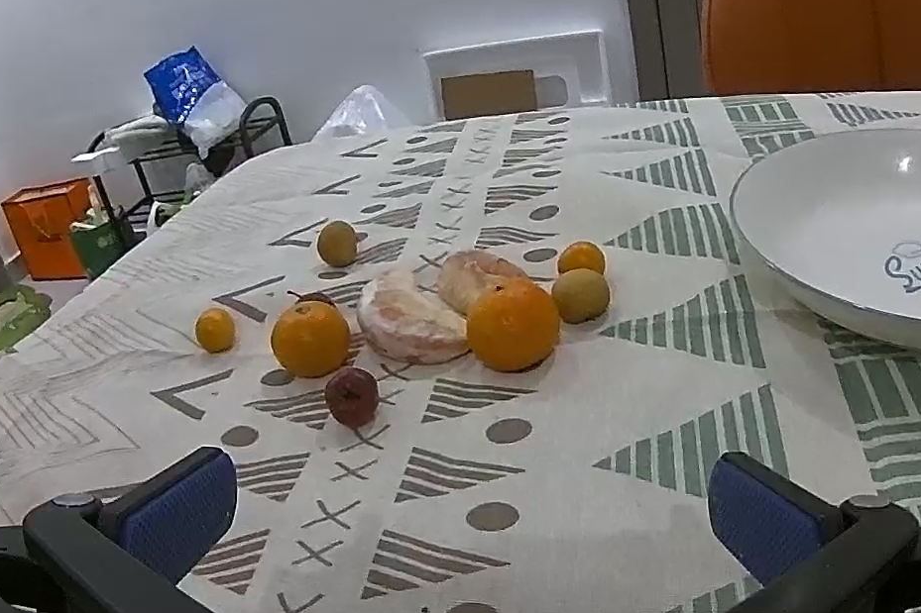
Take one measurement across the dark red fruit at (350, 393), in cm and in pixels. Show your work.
Physical span ≈ 2.7 cm
Endpoints: (332, 375), (375, 418)
Span in pixels = √((375 − 332)² + (418 − 375)²) = 61 px
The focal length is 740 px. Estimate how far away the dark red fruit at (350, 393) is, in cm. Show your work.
Distance from the camera = focal length × physical span / span in pixels = 740 × 2.7 / 61 = 32.8 cm
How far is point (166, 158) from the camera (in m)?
2.065
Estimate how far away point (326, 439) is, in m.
0.317
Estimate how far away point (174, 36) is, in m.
2.014
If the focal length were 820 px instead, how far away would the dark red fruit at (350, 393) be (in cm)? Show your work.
Distance from the camera = focal length × physical span / span in pixels = 820 × 2.7 / 61 = 36.3 cm
